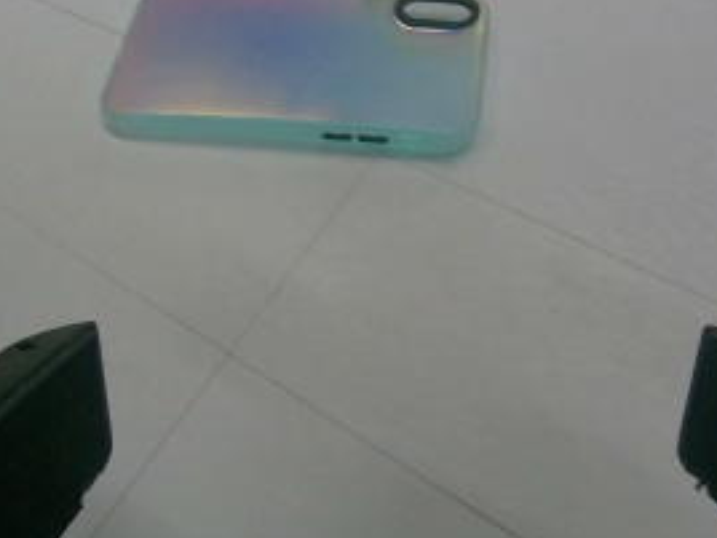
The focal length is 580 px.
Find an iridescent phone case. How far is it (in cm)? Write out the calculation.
Location: (346, 70)
Endpoints: (113, 73), (482, 73)
Size in pixels = 482 − 113 = 369 px
True size ≈ 14.6 cm
Distance = focal length × true size ÷ size in pixels = 580 × 14.6 ÷ 369 = 22.9 cm
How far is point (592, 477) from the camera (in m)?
0.162
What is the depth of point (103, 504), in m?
0.175
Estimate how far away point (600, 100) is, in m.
0.213
